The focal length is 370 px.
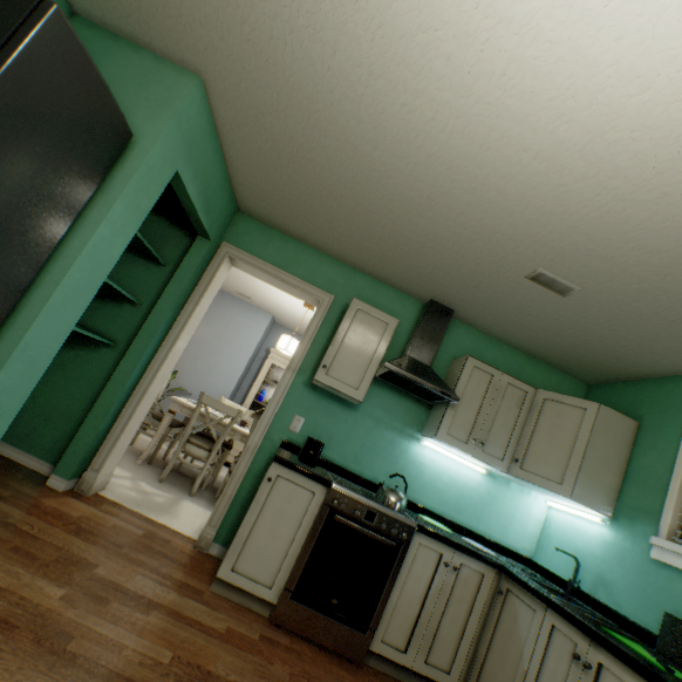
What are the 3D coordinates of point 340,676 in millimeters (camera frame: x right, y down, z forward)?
(-3, 1845, 2005)

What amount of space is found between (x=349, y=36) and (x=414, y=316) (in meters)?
2.12

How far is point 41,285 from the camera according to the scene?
169 centimetres

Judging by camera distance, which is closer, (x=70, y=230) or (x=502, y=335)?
(x=70, y=230)

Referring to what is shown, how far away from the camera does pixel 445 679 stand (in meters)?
2.22

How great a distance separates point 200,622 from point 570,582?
7.45 ft

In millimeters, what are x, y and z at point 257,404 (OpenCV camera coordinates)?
(-1438, 1103, 6382)

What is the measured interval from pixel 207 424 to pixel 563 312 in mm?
3276

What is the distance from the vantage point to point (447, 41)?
4.33 feet

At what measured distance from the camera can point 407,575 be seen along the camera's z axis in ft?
7.60

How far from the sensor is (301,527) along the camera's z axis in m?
2.29

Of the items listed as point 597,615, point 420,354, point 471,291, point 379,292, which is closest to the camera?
point 597,615

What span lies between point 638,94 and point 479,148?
547mm

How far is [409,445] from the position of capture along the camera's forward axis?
303 centimetres

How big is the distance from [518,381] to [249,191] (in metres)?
2.52

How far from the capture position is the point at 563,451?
2.63m

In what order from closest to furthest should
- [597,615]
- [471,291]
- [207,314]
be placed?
[597,615], [471,291], [207,314]

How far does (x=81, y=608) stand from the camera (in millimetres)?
1606

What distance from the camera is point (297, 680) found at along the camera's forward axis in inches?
71.4

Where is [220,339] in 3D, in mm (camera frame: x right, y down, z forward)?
(-1969, -21, 6123)

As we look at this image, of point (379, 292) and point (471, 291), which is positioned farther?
point (379, 292)

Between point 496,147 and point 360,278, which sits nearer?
point 496,147

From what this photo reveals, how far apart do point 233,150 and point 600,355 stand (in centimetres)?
294
